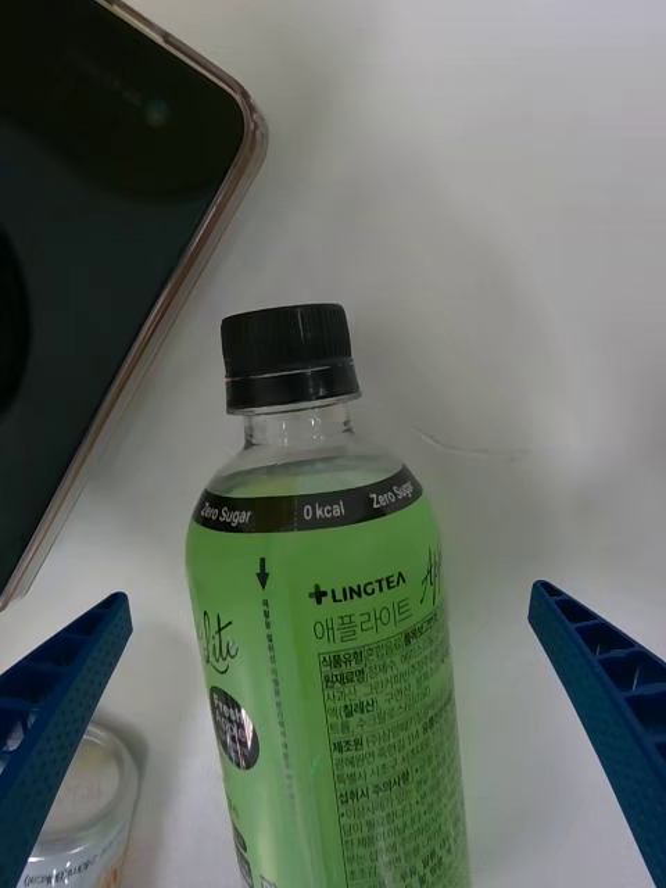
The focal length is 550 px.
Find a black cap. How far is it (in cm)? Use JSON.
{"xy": [286, 357], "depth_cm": 11.7}
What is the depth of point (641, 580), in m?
0.154
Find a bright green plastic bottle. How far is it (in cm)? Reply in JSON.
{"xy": [326, 665], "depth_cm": 11.0}
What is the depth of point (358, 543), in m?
0.110
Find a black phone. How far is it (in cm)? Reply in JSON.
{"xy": [82, 237], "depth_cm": 13.0}
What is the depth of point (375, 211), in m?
0.151
